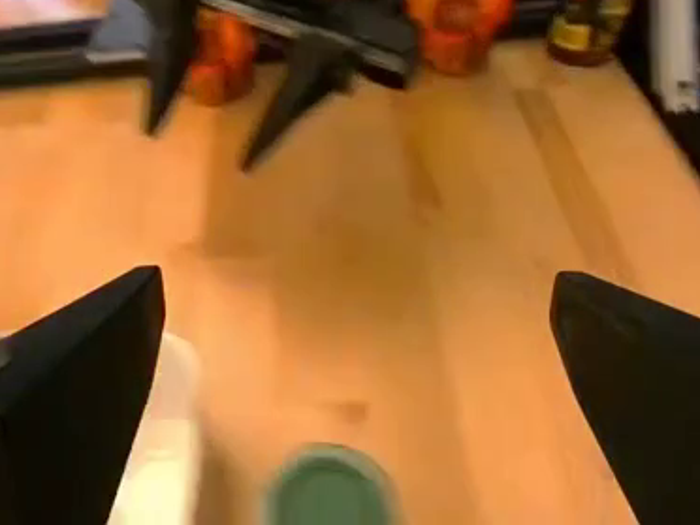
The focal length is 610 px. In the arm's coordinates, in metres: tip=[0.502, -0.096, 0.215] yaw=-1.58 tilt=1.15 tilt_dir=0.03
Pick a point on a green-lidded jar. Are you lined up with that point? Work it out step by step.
Green-lidded jar: pixel (330, 484)
Where the gripper would land if lowered straight down: (356, 496)
Offset right in the image ≈ -0.007 m
Offset up in the image ≈ 0.004 m
Image right, in the arm's axes = (cos(yaw), sin(yaw)) = (cos(-1.58), sin(-1.58)) = (-0.009, -1.000)
Image up, in the arm's axes = (-sin(yaw), cos(yaw)) = (1.000, -0.009)
Move = offset right × image right + offset up × image up = -0.007 × (-0.009, -1.000) + 0.004 × (1.000, -0.009) = (0.004, 0.007) m
Target = tip + move = (0.502, -0.096) + (0.004, 0.007) = (0.506, -0.089) m
Distance to move = √(0.004² + 0.007²) = 0.008 m
Lined up (within 0.02 m)? 0.008 < 0.02, so yes
